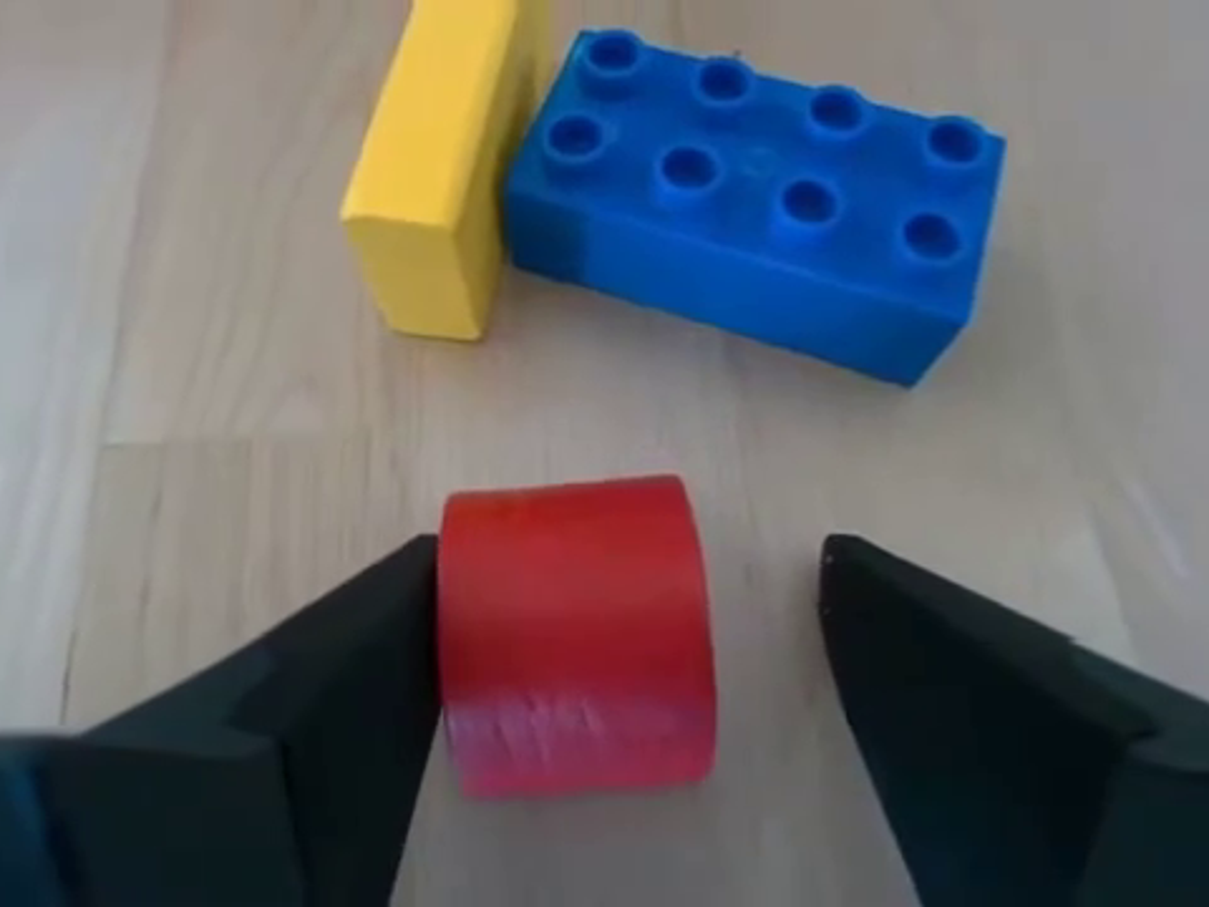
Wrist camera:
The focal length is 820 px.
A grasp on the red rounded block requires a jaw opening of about 3.0 cm.
